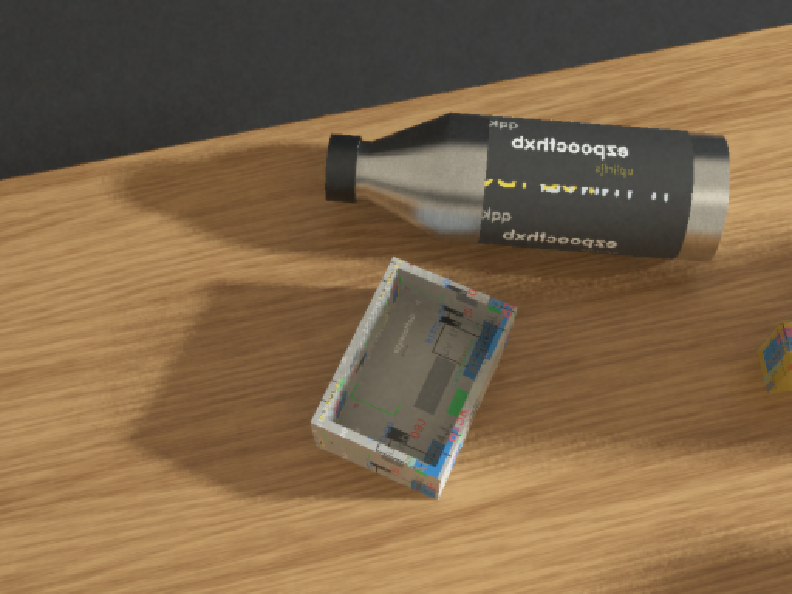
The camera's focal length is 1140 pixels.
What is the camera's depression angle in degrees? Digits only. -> 67
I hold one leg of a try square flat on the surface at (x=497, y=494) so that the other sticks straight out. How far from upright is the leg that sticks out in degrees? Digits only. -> 0
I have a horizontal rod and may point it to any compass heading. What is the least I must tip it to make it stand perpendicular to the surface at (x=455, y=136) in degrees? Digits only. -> 81
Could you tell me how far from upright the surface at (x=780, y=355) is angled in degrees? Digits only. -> 1
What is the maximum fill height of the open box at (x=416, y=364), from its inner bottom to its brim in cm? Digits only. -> 3
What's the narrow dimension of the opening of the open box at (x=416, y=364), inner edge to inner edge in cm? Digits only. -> 5
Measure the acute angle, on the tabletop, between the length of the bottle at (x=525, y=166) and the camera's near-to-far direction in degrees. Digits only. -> 85
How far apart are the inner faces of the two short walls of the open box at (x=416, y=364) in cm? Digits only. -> 7
